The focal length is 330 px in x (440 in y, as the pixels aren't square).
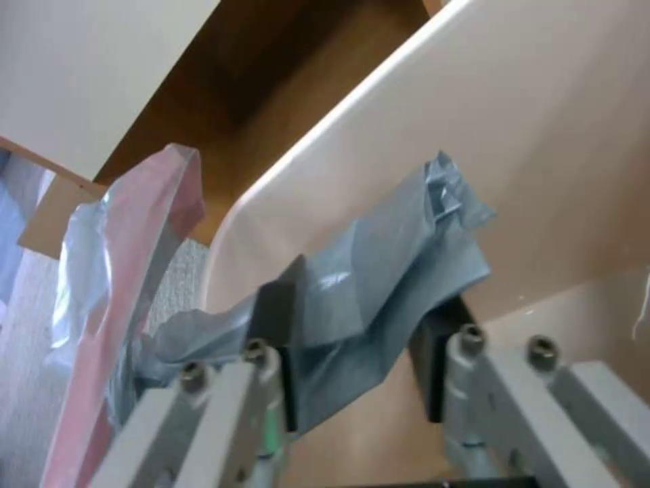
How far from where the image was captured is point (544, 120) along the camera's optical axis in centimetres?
20.3

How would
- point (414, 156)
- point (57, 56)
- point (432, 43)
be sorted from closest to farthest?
1. point (432, 43)
2. point (414, 156)
3. point (57, 56)

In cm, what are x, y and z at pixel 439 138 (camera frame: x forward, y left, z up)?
(20.0, -6.8, 4.9)

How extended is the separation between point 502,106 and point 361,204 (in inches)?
3.68

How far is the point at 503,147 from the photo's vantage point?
8.36 inches

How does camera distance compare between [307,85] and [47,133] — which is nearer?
[47,133]

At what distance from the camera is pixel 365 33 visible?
0.485 metres

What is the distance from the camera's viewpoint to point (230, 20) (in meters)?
0.603

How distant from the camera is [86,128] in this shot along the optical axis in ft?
1.114

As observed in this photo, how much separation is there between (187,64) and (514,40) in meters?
0.569

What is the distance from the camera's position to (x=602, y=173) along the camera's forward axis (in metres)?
0.232

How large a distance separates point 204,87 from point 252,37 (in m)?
0.119

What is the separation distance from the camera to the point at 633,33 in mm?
170

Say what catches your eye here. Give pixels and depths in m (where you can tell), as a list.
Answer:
- trash can (487, 136): 0.205 m
- garbage bag (379, 285)

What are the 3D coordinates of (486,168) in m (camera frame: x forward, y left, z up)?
(0.221, -0.107, 0.039)

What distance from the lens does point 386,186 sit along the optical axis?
0.213 metres

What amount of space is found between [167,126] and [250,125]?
0.150 metres

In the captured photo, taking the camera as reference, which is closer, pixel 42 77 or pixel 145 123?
pixel 42 77
